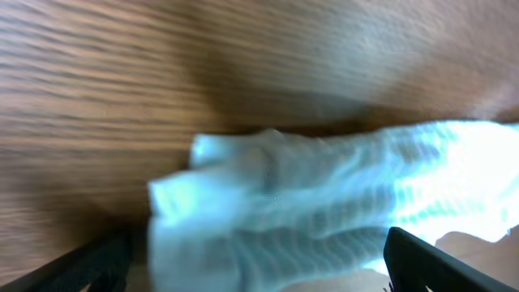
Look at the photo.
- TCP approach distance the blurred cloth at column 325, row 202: 1.3 in
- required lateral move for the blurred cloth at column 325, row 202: Right
